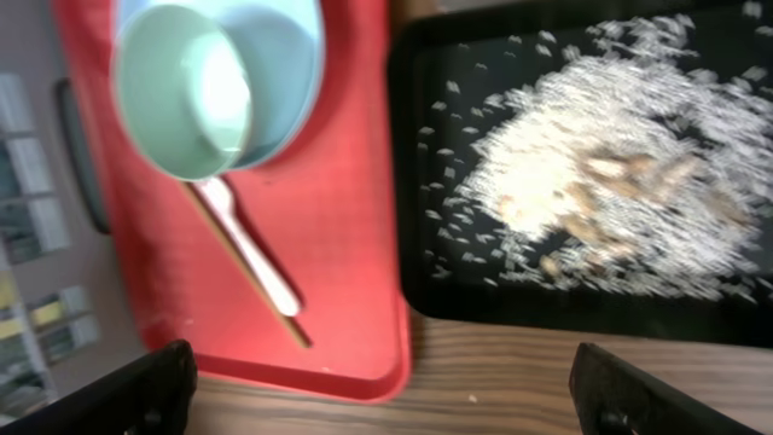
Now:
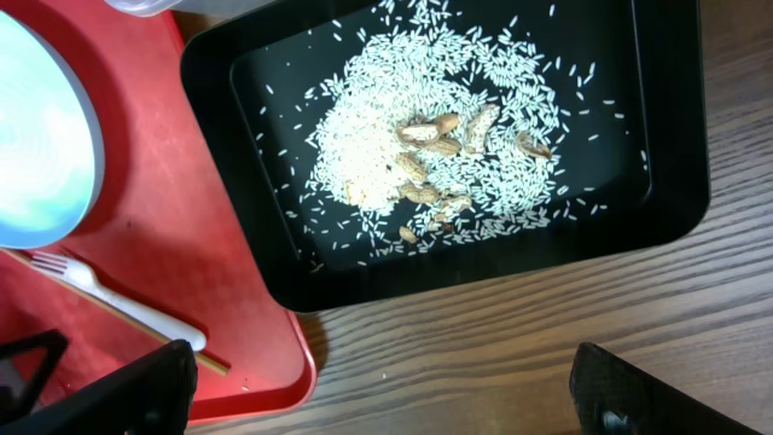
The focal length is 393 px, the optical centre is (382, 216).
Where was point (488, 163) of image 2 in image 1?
[667, 216]
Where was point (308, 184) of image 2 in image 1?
[458, 188]
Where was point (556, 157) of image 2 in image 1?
[752, 229]
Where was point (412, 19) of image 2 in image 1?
[633, 49]
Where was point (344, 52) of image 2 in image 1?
[542, 66]
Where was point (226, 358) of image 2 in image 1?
[312, 334]
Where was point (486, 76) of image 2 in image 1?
[698, 125]
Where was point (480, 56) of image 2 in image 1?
[698, 102]
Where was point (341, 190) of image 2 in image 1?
[494, 204]
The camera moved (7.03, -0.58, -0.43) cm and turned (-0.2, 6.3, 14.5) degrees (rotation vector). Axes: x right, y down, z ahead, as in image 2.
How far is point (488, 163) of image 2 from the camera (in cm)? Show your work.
Match in image 1: (667, 216)
Lens distortion: small
With the camera's turn undone = (667, 216) rotated by (0.2, -6.3, -14.5) degrees = (598, 153)
Parallax in x = 598 - 488 = 110 px
Pixels from centre = 598 - 382 = 216 px
Depth = (focal length * move right - pixels from centre * move ahead) / parallax = (393 * 7.03 - 216 * (-0.43)) / 110 = (2762.79 - (-92.88)) / 110 = 2855.67 / 110 = 26.0 cm
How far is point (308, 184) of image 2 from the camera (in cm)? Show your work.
Match in image 1: (458, 188)
Lens distortion: small
With the camera's turn undone = (458, 188) rotated by (0.2, -6.3, -14.5) degrees = (405, 175)
Parallax in x = 405 - 308 = 97 px
Pixels from centre = 405 - 382 = 23 px
Depth = (focal length * move right - pixels from centre * move ahead) / parallax = (393 * 7.03 - 23 * (-0.43)) / 97 = (2762.79 - (-9.89)) / 97 = 2772.68 / 97 = 28.6 cm
